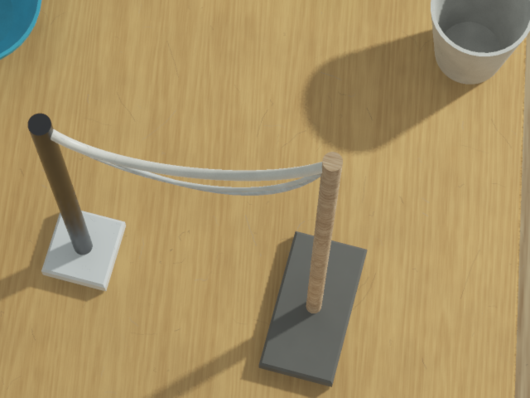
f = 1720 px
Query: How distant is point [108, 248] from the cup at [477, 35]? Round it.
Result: 0.4 m
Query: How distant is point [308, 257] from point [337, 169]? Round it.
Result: 0.4 m
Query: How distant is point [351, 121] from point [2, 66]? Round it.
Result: 0.3 m
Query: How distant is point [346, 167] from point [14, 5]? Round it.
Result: 0.3 m
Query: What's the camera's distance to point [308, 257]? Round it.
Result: 1.4 m
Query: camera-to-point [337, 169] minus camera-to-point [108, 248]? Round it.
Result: -0.4 m
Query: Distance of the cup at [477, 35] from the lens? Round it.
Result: 1.5 m
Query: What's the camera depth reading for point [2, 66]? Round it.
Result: 1.4 m
